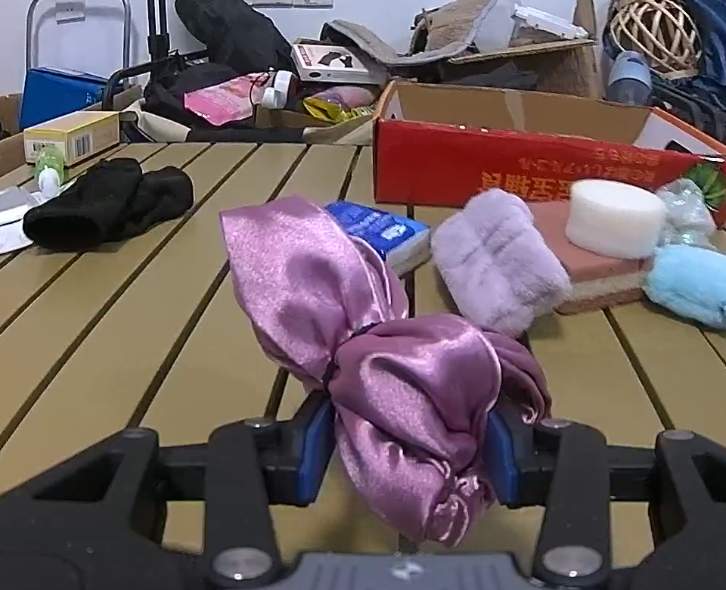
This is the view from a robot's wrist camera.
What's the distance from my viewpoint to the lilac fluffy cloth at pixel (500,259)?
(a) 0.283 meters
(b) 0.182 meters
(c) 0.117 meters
(a)
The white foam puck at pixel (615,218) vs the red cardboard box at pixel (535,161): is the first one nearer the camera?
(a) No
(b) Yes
(b)
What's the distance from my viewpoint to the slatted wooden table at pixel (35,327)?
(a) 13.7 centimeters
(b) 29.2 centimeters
(b)
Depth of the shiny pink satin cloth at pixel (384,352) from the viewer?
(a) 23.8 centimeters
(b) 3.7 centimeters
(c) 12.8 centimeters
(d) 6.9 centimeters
(c)
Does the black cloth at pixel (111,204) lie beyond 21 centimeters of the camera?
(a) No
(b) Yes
(b)
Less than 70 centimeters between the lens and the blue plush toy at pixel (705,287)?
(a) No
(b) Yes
(b)
